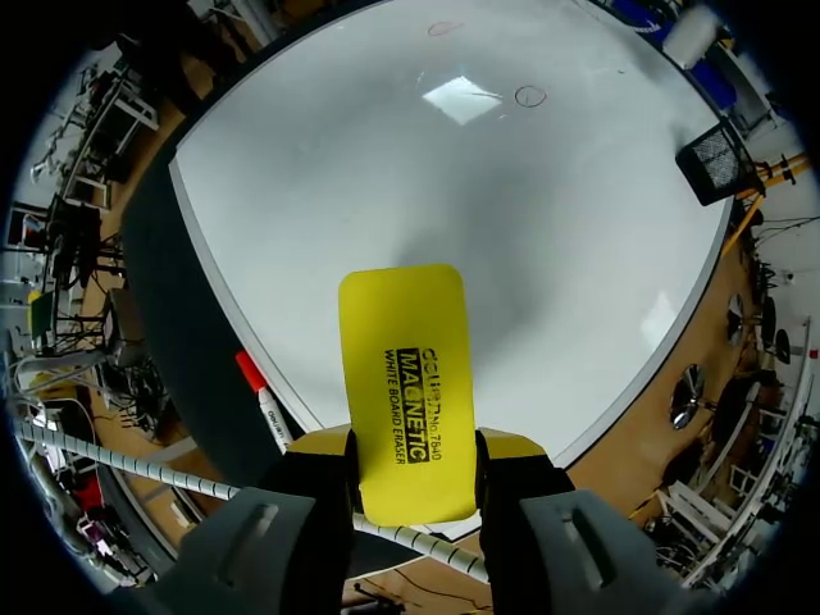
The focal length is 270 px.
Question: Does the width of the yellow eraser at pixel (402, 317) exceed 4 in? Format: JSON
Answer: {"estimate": false}

